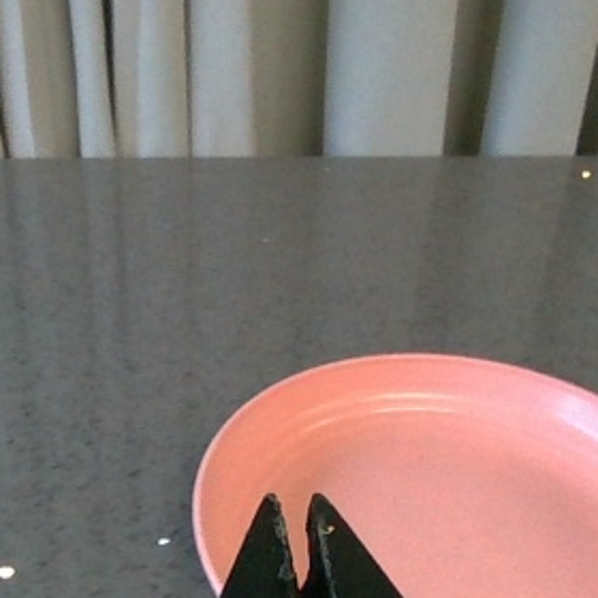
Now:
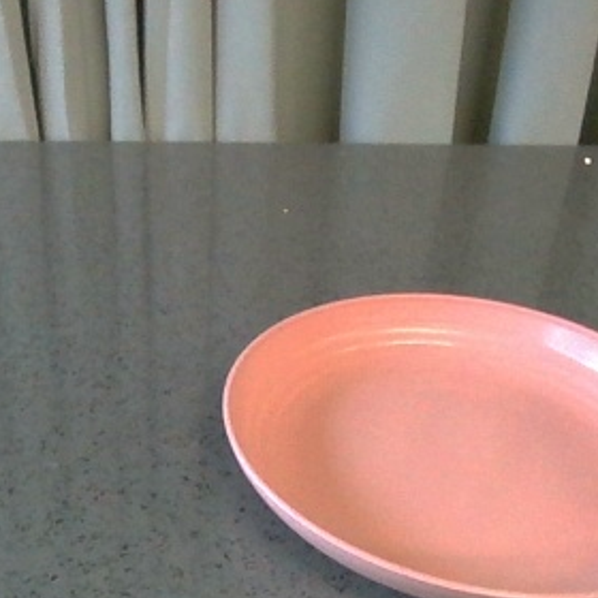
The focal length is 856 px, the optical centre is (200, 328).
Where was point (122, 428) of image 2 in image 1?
[84, 521]
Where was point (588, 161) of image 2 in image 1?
[586, 175]
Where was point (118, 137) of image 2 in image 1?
[88, 154]
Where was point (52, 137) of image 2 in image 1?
[17, 154]
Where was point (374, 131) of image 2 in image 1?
[360, 142]
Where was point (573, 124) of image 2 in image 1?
[570, 134]
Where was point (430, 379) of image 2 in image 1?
[424, 453]
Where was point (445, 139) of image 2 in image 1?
[435, 151]
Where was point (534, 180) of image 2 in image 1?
[530, 198]
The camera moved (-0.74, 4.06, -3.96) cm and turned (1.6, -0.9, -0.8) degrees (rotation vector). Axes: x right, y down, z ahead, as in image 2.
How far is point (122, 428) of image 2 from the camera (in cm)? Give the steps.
Match in image 1: (84, 521)
Lens distortion: small
With the camera's turn undone = (84, 521) rotated by (-1.6, 0.9, 0.8) degrees = (94, 544)
Parallax in y = 544 - 428 = 116 px
Pixels from centre = 544 - 328 = 216 px
Depth = (focal length × move down - pixels from centre × move ahead) / parallax = (856 × 4.06 - 216 × (-3.96)) / 116 = (3475.36 - (-855.36)) / 116 = 4330.72 / 116 = 37.3 cm
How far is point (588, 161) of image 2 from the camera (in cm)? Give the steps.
Match in image 1: (586, 175)
Lens distortion: small
With the camera's turn undone = (586, 175) rotated by (-1.6, 0.9, 0.8) degrees = (602, 204)
Parallax in y = 204 - 161 = 43 px
Pixels from centre = 204 - 328 = -124 px
Depth = (focal length × move down - pixels from centre × move ahead) / parallax = (856 × 4.06 - (-124) × (-3.96)) / 43 = (3475.36 - 491.04) / 43 = 2984.32 / 43 = 69.4 cm
